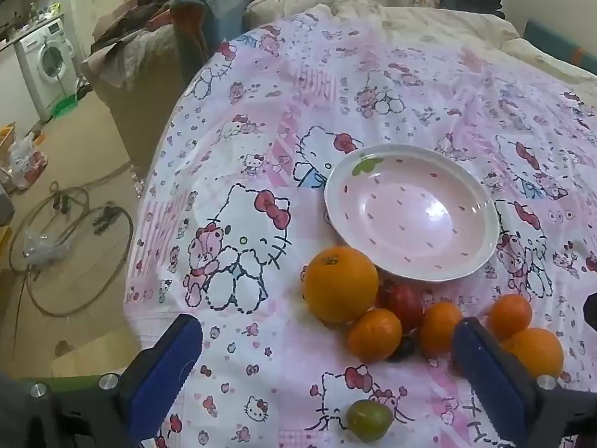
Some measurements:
Q1. Would a sleeve tailored to the biggest orange at pixel (x=339, y=279) be too loose on the green fruit at pixel (x=368, y=418)?
A1. yes

Q2. If a sorter got both items wrong, which would it have put in the 'large' bin: the green fruit at pixel (x=368, y=418) or the biggest orange at pixel (x=339, y=279)?
A2. the green fruit

Q3. If you read the photo like a line of Hebrew text, does the pink strawberry-print plate at pixel (x=400, y=203) come before or after the middle?
A3. before

